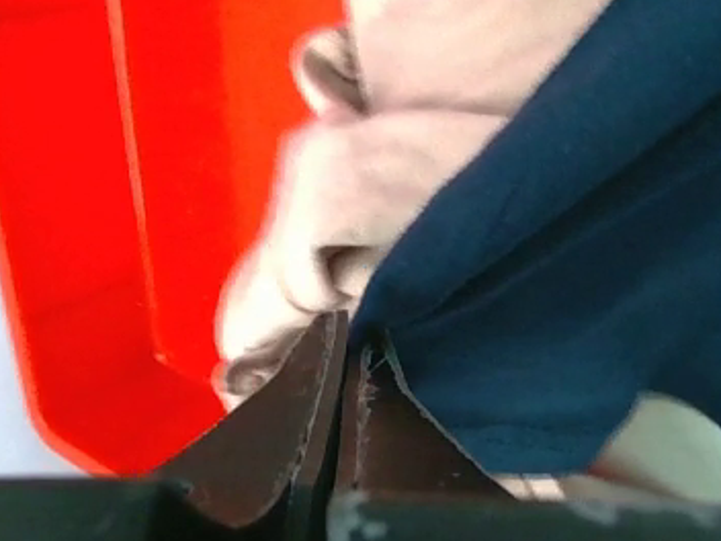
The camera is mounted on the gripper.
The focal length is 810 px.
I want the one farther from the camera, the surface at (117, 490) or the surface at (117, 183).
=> surface at (117, 183)
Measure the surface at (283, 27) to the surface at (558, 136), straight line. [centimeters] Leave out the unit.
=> 20.9
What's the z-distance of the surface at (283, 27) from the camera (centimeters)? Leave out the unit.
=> 32.7
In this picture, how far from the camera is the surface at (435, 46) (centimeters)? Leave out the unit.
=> 18.4
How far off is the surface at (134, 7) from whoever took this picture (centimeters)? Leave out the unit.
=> 37.5
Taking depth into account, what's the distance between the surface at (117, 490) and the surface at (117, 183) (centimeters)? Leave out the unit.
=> 40.1
